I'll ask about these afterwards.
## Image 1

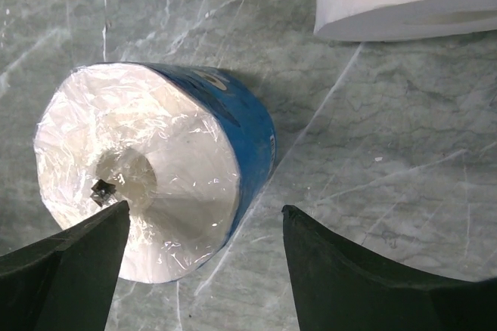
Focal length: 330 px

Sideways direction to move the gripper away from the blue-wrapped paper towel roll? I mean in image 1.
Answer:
right
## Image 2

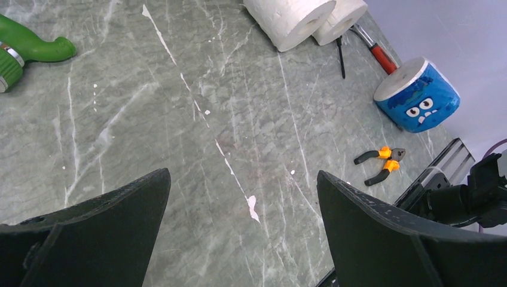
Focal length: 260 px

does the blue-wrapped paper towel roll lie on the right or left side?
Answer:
right
